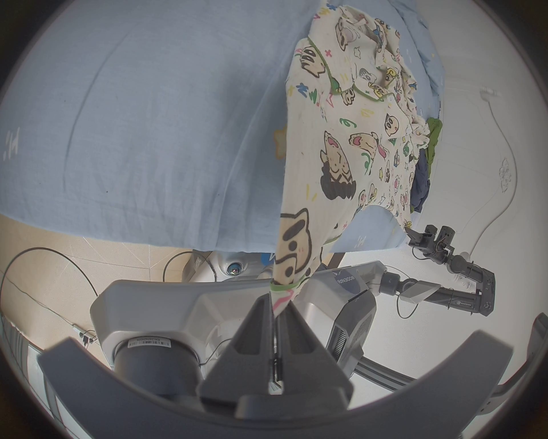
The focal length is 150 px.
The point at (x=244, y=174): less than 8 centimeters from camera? no
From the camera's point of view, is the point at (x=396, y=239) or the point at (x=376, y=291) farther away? the point at (x=396, y=239)
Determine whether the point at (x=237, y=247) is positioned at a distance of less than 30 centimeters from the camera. yes
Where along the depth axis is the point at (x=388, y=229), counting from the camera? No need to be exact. about 46 centimeters
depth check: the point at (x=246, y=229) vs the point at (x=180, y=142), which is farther the point at (x=246, y=229)
